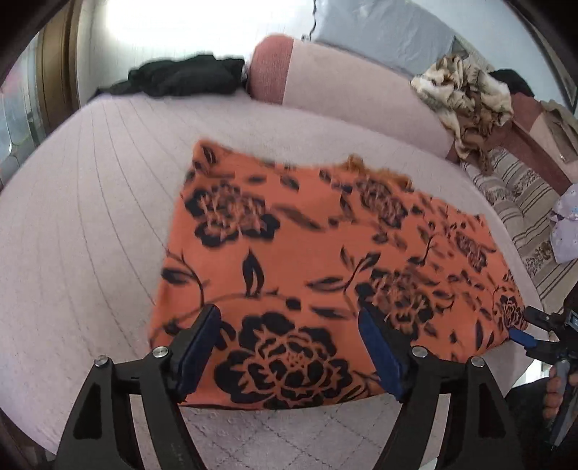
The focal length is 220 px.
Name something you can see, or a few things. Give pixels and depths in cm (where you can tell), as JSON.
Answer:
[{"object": "pink bolster", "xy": [343, 83], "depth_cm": 47.1}, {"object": "striped blanket", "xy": [523, 202]}, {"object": "black garment", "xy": [180, 77], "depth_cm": 34.1}, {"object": "crumpled beige patterned cloth", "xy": [466, 90]}, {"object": "pink quilted bed", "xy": [90, 217]}]

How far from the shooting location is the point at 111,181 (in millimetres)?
201

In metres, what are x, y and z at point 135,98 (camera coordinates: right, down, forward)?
(-0.383, -0.376, 0.357)

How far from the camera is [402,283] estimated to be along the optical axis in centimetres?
18.2

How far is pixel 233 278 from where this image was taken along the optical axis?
0.15 metres

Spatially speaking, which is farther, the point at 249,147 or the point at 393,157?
the point at 393,157

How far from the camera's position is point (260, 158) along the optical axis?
0.29 m

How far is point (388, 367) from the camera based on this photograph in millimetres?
72

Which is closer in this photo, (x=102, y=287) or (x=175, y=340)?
(x=175, y=340)

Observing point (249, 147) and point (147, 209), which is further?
point (249, 147)

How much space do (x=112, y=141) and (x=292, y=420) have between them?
17.33 inches

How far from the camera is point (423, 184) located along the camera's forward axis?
1.272 feet

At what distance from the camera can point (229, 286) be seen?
5.75 inches

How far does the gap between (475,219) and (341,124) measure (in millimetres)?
390

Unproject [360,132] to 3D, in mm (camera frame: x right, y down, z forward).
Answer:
(184, -297, 489)

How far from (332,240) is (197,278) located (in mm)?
117

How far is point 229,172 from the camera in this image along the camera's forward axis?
21.5cm

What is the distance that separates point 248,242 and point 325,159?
231 millimetres
